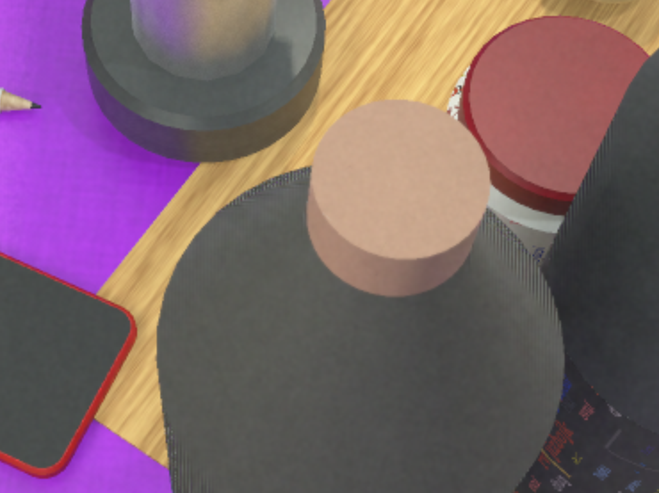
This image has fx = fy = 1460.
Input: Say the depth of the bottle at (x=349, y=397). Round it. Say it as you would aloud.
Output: twenty-seven centimetres
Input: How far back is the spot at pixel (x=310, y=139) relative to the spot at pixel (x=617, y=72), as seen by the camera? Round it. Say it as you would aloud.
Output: eleven centimetres
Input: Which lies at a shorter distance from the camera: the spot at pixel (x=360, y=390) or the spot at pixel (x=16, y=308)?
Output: the spot at pixel (x=360, y=390)
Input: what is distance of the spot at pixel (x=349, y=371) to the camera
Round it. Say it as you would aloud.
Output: twenty-seven centimetres
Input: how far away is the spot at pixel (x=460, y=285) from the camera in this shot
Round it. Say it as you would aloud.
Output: twenty-six centimetres
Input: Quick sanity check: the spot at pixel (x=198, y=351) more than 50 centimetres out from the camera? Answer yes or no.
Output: no
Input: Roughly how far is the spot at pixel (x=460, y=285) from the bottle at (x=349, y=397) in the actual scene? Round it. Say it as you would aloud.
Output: three centimetres
